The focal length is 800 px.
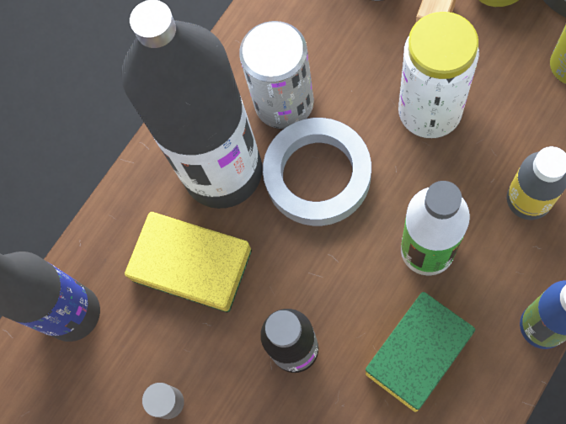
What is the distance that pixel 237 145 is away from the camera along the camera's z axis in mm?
741

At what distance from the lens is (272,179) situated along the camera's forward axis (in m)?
0.838

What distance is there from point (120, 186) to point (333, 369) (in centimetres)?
30.4

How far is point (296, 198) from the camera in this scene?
2.720 feet

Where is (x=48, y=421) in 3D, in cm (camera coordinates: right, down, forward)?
(-23.5, 21.0, 80.8)

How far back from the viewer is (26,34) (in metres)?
1.720

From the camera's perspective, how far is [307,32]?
0.914 meters

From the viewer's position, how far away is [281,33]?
0.778 metres

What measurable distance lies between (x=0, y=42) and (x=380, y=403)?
129.1cm

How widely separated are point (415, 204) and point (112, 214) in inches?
13.50

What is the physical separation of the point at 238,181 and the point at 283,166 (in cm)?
7.4

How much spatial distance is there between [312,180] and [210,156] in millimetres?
169

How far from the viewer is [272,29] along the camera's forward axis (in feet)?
2.560

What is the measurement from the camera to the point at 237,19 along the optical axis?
927 millimetres

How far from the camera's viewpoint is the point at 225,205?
85.1cm

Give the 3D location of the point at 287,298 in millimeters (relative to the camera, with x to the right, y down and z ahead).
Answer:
(5, 89, 823)

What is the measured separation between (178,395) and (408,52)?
39.4cm

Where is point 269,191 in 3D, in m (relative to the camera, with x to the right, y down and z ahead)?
(-0.014, -0.021, 0.834)
